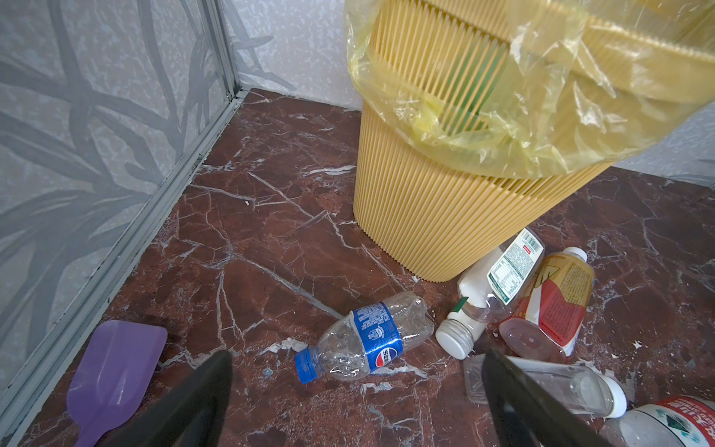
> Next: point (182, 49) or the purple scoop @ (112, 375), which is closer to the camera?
the purple scoop @ (112, 375)
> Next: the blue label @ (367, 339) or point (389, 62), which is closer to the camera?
point (389, 62)
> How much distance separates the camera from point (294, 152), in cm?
46.8 cm
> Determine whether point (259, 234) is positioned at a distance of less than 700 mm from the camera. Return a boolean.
true
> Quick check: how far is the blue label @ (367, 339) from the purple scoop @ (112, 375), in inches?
10.2 in
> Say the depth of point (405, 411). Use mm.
278 mm
